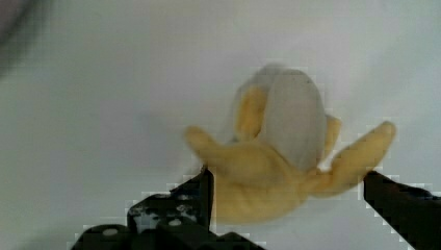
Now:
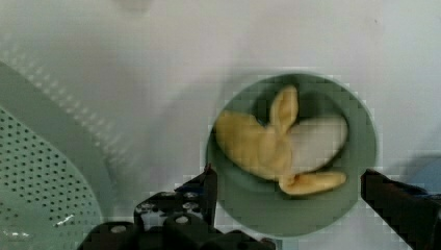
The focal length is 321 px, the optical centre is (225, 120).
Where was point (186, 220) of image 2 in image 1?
on the gripper
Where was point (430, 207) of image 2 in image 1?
on the gripper
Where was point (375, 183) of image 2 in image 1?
on the gripper
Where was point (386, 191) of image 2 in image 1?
on the gripper
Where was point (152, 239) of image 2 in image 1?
on the gripper
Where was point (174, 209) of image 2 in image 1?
on the gripper
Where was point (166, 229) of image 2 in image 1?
on the gripper
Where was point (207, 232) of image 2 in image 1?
on the gripper
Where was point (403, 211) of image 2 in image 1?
on the gripper
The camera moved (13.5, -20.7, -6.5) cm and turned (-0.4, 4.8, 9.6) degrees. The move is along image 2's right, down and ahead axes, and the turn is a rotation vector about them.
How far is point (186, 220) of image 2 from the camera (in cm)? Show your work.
In image 1: it moves with the camera, so can't triangulate
Estimated depth: about 10.2 cm
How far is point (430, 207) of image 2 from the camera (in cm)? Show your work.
In image 1: it moves with the camera, so can't triangulate
Estimated depth: about 11.9 cm
